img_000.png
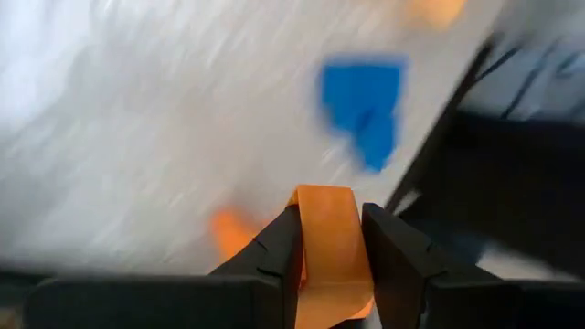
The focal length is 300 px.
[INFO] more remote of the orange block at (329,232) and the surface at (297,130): the surface at (297,130)
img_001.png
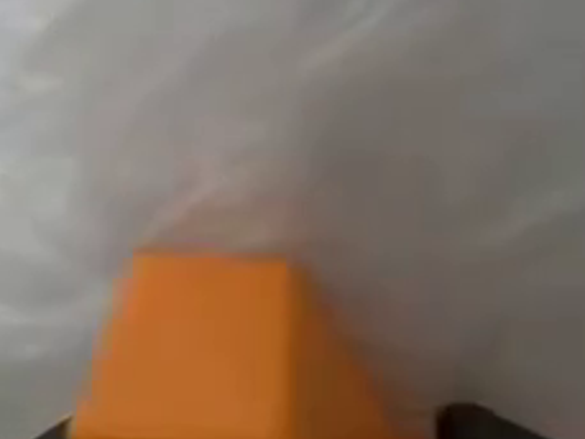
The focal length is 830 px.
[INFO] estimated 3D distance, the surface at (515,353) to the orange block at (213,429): 5 cm
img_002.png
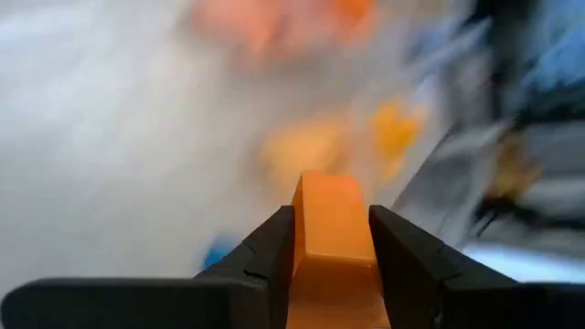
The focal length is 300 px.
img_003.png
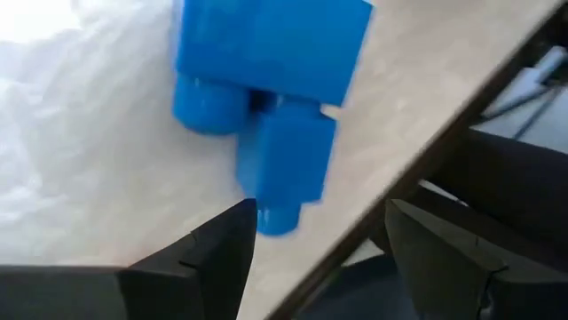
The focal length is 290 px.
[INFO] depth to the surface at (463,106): 20 cm
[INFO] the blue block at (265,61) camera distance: 9 cm
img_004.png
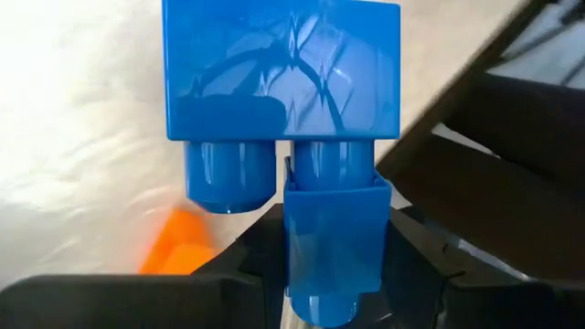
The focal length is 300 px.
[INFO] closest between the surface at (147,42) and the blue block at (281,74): the blue block at (281,74)
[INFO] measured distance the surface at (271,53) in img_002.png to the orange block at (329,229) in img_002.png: 28 cm
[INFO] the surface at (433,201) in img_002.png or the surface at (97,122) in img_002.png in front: the surface at (97,122) in img_002.png
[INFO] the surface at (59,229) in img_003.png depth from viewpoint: 12 cm
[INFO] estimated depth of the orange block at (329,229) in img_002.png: 9 cm
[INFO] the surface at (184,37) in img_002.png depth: 26 cm
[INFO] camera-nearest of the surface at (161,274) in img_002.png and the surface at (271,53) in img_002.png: the surface at (161,274) in img_002.png
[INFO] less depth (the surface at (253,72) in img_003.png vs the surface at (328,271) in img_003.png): the surface at (253,72) in img_003.png
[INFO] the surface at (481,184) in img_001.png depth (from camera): 10 cm
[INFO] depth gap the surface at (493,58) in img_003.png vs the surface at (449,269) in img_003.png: 13 cm
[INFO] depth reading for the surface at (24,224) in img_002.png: 19 cm
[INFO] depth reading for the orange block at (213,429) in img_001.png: 8 cm
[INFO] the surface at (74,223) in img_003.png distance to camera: 12 cm
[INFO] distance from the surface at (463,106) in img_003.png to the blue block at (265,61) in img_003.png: 17 cm
